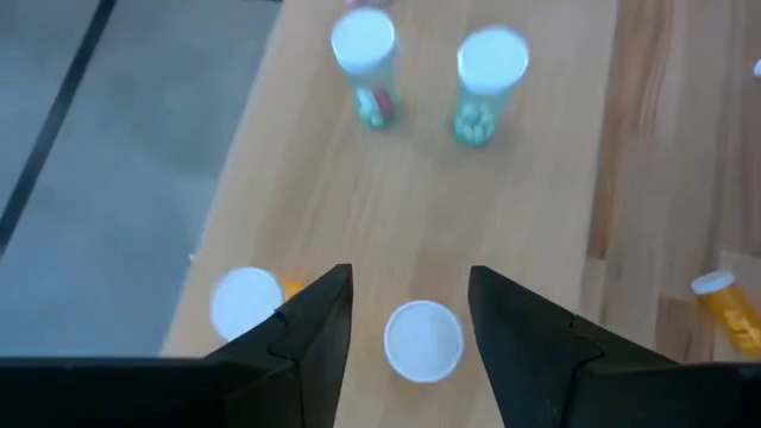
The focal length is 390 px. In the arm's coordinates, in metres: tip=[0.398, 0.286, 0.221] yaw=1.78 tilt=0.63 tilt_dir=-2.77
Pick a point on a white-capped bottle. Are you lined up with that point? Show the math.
White-capped bottle: pixel (423, 340)
Where the gripper would land if lowered straight down: (424, 299)
Offset right in the image ≈ 0.001 m
Offset up in the image ≈ -0.016 m
Image right, in the arm's axes = (cos(yaw), sin(yaw)) = (cos(1.78), sin(1.78)) = (-0.208, 0.978)
Image up, in the arm's axes = (-sin(yaw), cos(yaw)) = (-0.978, -0.208)
Move = offset right × image right + offset up × image up = 0.001 × (-0.208, 0.978) + (-0.016) × (-0.978, -0.208) = (0.015, 0.004) m
Goal = tip + move = (0.398, 0.286) + (0.015, 0.004) = (0.413, 0.290) m
Length of the move = √(0.015² + 0.004²) = 0.016 m
Lined up (within 0.02 m)? 0.016 < 0.02, so yes
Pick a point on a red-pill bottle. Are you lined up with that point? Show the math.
Red-pill bottle: pixel (362, 54)
Where the gripper would land if lowered straight down: (424, 299)
Offset right in the image ≈ -0.021 m
Offset up in the image ≈ 0.093 m
Image right, in the arm's axes = (cos(yaw), sin(yaw)) = (cos(1.78), sin(1.78)) = (-0.208, 0.978)
Image up, in the arm's axes = (-sin(yaw), cos(yaw)) = (-0.978, -0.208)
Move = offset right × image right + offset up × image up = -0.021 × (-0.208, 0.978) + 0.093 × (-0.978, -0.208) = (-0.087, -0.040) m
Goal = tip + move = (0.398, 0.286) + (-0.087, -0.040) = (0.311, 0.246) m
Length of the move = √((-0.087)² + (-0.040)²) = 0.096 m
Lined up (within 0.02 m)? 0.096 ≥ 0.02, so no
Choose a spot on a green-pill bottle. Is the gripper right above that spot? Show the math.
Green-pill bottle: pixel (492, 65)
Where the gripper would land if lowered straight down: (424, 299)
Offset right in the image ≈ 0.030 m
Offset up in the image ≈ 0.086 m
Image right, in the arm's axes = (cos(yaw), sin(yaw)) = (cos(1.78), sin(1.78)) = (-0.208, 0.978)
Image up, in the arm's axes = (-sin(yaw), cos(yaw)) = (-0.978, -0.208)
Move = offset right × image right + offset up × image up = 0.030 × (-0.208, 0.978) + 0.086 × (-0.978, -0.208) = (-0.090, 0.011) m
Goal = tip + move = (0.398, 0.286) + (-0.090, 0.011) = (0.308, 0.297) m
Length of the move = √((-0.090)² + 0.011²) = 0.091 m
Lined up (within 0.02 m)? 0.091 ≥ 0.02, so no
